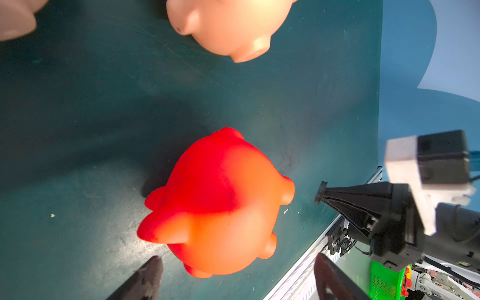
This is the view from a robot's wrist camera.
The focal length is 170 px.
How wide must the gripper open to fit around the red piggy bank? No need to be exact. That'd be about 11 cm.
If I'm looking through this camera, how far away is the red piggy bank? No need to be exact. That's 11 cm.
